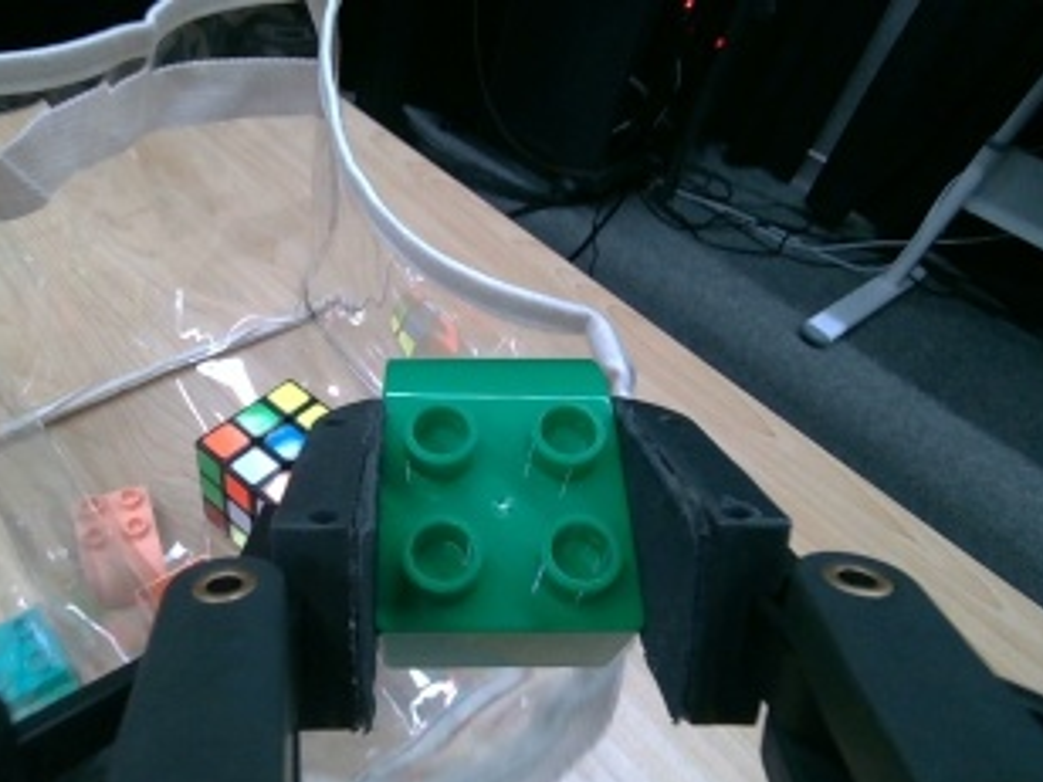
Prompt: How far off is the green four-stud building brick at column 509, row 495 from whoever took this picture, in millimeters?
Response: About 94 millimeters.

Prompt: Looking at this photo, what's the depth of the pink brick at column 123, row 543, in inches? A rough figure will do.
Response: 12 inches.

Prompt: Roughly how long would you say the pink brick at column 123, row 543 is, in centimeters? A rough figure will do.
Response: About 5 centimeters, I think.

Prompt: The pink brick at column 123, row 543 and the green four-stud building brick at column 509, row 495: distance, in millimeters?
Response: Roughly 265 millimeters in a straight line.

